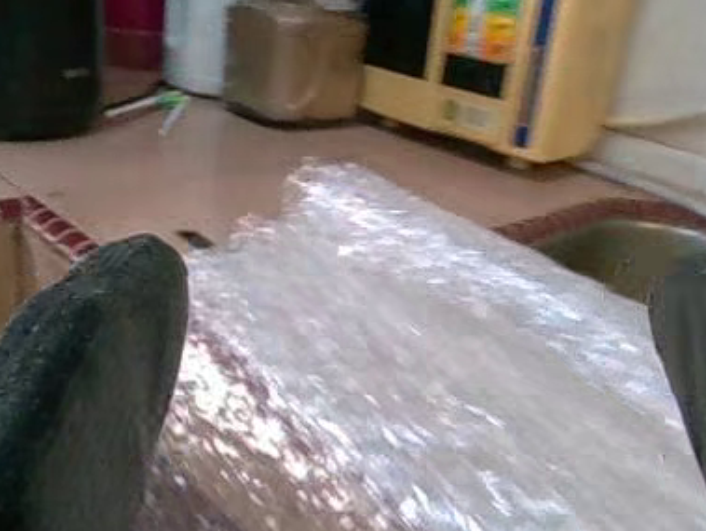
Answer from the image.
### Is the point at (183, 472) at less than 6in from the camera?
no

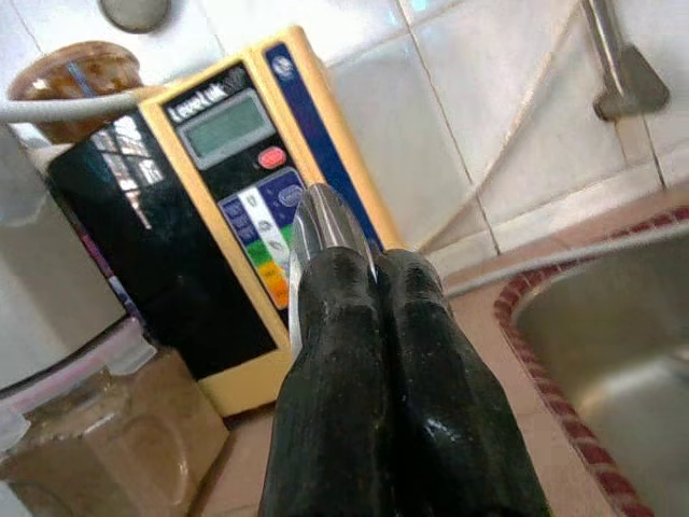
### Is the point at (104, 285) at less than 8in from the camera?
no

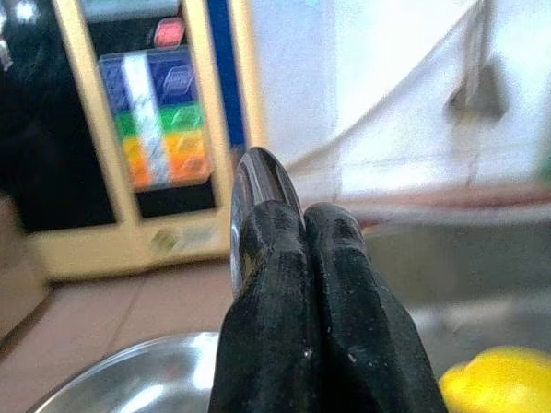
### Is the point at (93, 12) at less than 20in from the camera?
yes

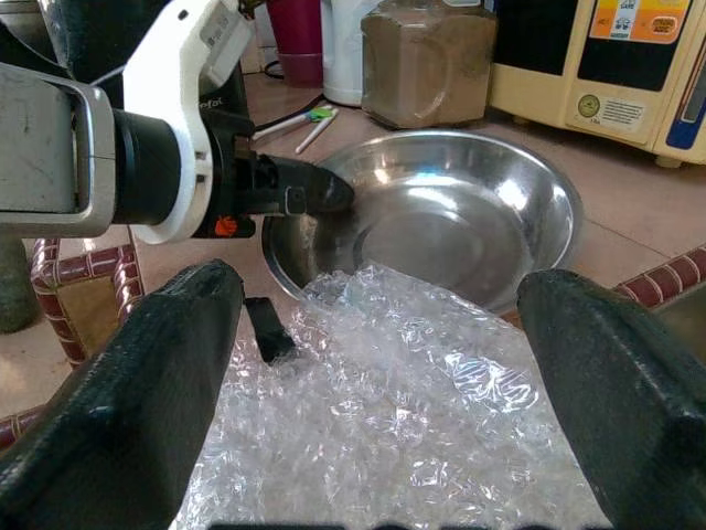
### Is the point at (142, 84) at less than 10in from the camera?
yes

